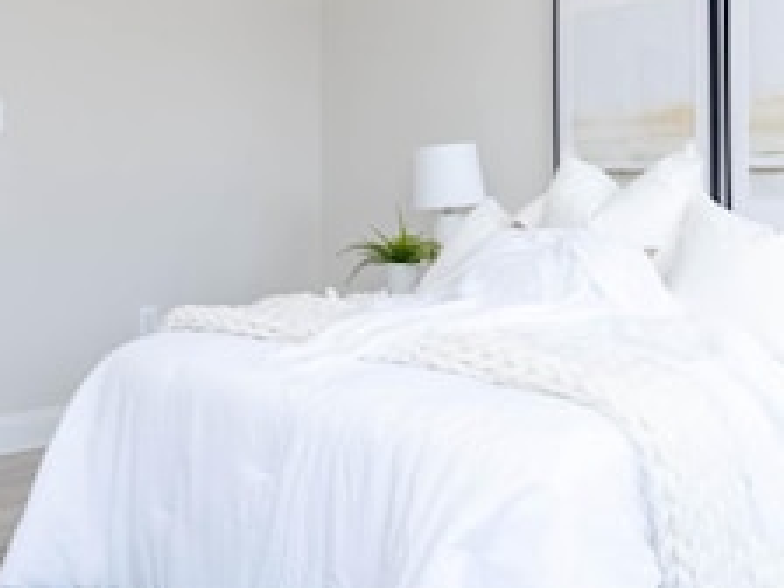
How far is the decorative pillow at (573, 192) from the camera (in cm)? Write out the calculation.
Endpoints: (588, 162), (529, 227)
Physical span ≈ 27.8 cm
Span in the image = √((588 − 529)² + (227 − 162)²) = 88 px
Focal length ≈ 980 px
Distance from the camera = focal length × physical span / span in the image = 980 × 27.8 / 88 = 309.6 cm
